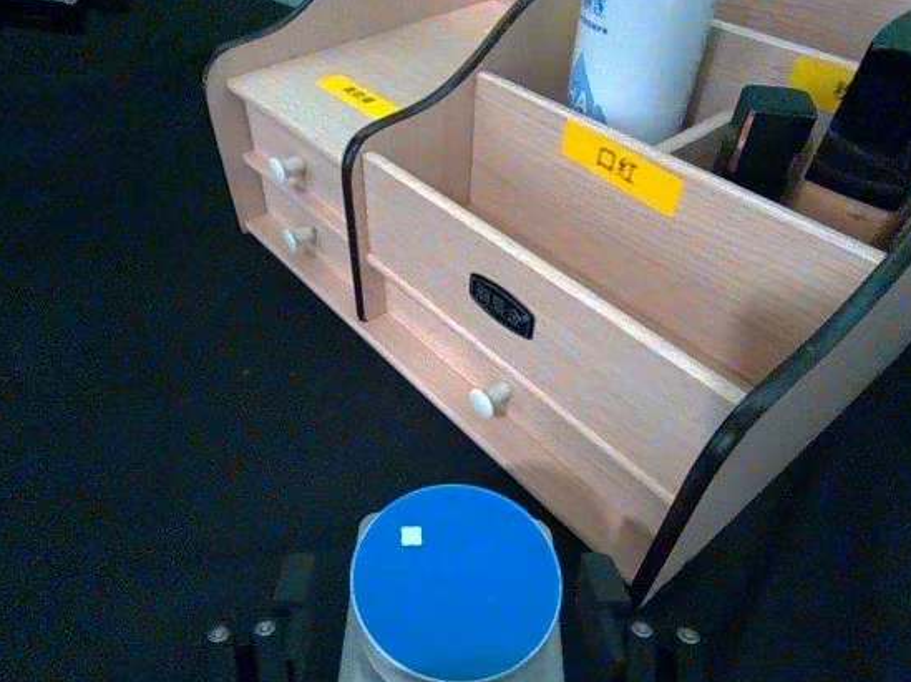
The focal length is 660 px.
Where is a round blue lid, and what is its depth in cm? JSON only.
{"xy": [455, 588], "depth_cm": 16.2}
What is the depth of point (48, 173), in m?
0.411
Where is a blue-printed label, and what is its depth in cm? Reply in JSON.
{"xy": [646, 37], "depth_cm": 21.1}
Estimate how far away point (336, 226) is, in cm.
28.8
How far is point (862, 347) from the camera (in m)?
0.198
